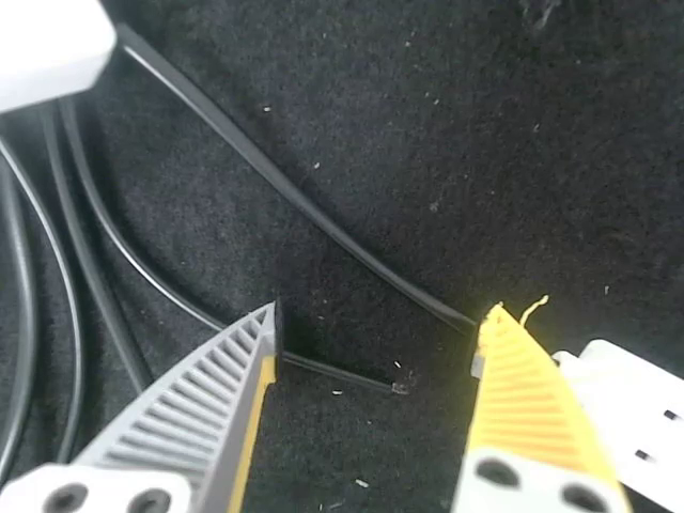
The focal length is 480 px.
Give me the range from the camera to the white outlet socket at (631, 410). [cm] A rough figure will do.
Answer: 13cm
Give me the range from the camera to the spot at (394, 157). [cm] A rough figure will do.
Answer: 12cm
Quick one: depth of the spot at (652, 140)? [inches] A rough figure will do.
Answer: 5in
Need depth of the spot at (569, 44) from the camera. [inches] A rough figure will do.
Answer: 5in
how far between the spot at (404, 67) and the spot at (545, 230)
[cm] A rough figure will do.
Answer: 6cm
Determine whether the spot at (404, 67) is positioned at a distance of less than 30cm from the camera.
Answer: Yes
